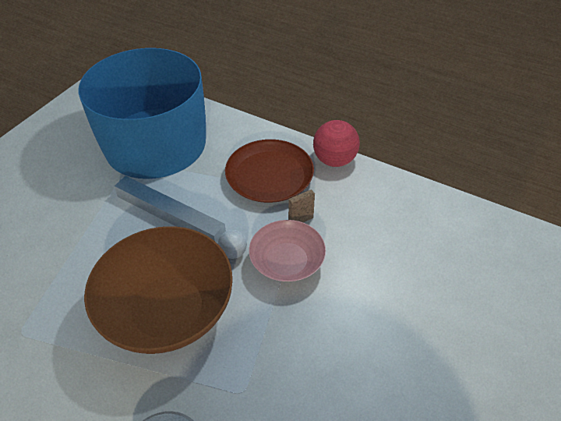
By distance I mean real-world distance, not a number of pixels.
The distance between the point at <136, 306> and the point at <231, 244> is 6 in.
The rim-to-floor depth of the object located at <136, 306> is 2 in.
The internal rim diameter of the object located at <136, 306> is 7 in.
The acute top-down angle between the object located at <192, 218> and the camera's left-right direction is 31°.
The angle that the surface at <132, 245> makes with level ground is 67°.
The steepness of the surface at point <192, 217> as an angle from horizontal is 0°.
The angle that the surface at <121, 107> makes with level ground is 85°.
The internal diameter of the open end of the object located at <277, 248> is 4 in.
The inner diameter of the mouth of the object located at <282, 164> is 5 in.
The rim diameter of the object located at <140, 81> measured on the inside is 7 in.
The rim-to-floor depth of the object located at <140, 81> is 5 in.
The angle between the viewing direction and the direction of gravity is 41°.
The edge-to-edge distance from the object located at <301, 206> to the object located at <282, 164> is 1 in.
